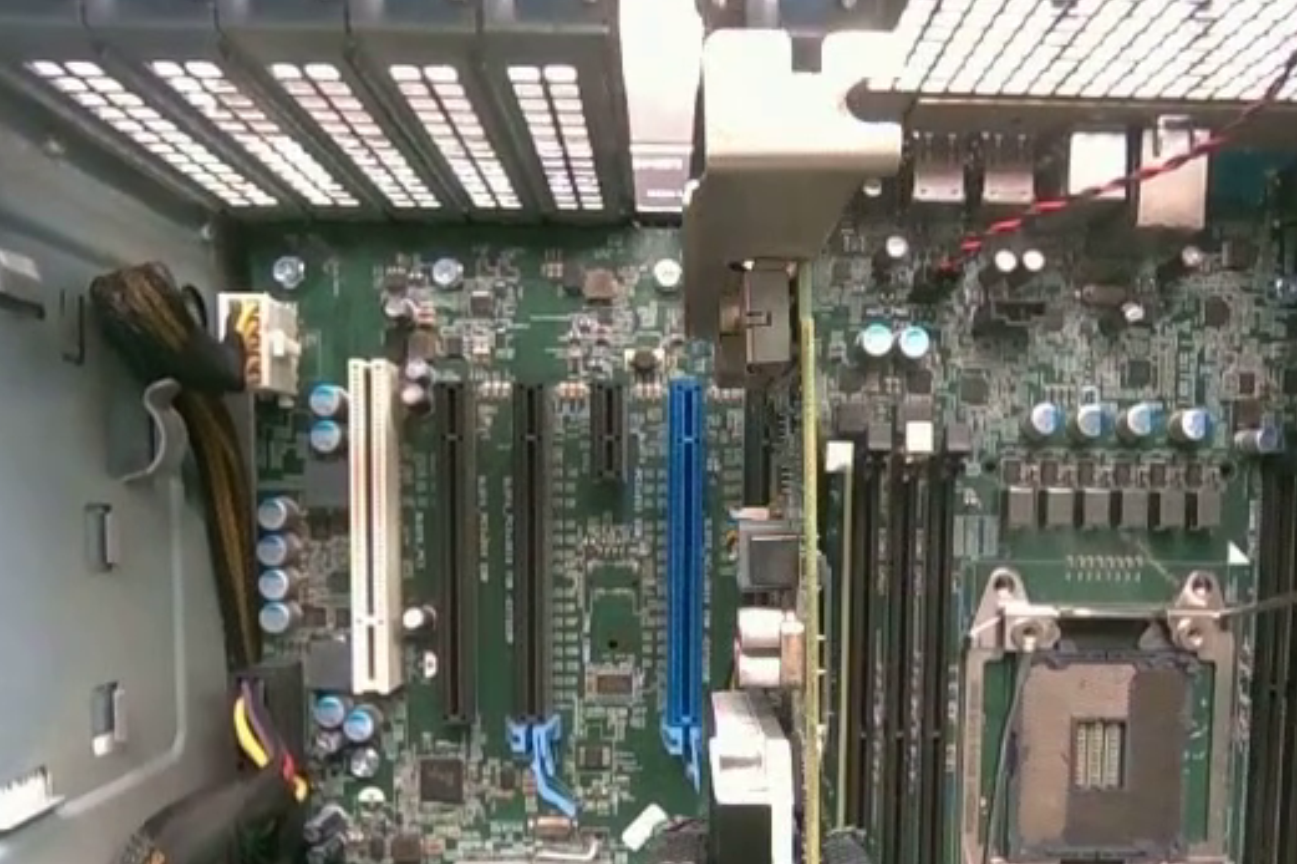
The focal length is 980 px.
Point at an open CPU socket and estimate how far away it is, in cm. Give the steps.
Location: (1099, 750)
Endpoints: (965, 760), (1229, 763)
Apparent span = √((1229 - 965)² + (763 - 760)²) = 264 px
Physical span ≈ 7.6 cm
Distance from the camera = focal length · physical span / apparent span = 980 · 7.6 / 264 = 28.2 cm
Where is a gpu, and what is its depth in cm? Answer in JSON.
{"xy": [753, 793], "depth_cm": 13.0}
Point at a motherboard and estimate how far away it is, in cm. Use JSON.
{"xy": [606, 633], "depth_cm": 26.8}
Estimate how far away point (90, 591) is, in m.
0.202
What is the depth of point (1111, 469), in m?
0.268
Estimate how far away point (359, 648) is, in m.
0.251
